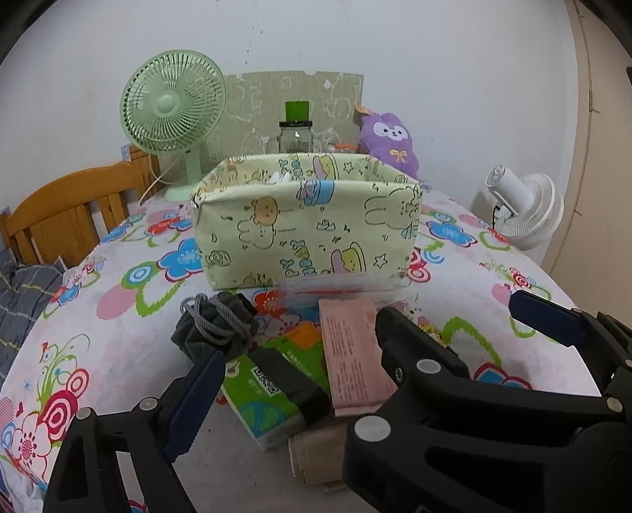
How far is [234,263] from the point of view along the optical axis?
21.4cm

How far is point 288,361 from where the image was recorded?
14.4 centimetres

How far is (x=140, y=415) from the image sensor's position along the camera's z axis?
56mm

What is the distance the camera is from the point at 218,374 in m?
0.095

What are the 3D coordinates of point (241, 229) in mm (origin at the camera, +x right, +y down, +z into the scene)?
(-59, -22, 199)

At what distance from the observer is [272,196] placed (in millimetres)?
189

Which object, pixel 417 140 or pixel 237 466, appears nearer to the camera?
pixel 237 466

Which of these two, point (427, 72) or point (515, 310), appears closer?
point (515, 310)

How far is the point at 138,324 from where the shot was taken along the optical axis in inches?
7.53

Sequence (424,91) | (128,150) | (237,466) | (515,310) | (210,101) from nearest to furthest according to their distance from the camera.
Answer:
(237,466), (515,310), (210,101), (128,150), (424,91)

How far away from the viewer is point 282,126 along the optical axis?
0.498 m

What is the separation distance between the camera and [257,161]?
31.3 cm

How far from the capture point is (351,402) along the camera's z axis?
0.366 feet

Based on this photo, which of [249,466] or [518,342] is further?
[518,342]

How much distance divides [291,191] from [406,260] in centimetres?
12.9

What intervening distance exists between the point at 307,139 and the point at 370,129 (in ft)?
0.568

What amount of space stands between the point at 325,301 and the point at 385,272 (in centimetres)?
8.8

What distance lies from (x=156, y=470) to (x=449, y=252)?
0.347 m

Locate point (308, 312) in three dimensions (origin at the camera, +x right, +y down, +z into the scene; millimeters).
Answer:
(-7, 47, 211)

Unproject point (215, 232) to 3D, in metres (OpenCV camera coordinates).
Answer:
(-0.080, -0.020, 0.195)

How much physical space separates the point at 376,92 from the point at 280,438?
753 mm

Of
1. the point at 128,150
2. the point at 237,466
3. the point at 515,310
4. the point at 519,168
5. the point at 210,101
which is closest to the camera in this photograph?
the point at 237,466

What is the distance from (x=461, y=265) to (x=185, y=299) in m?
0.302
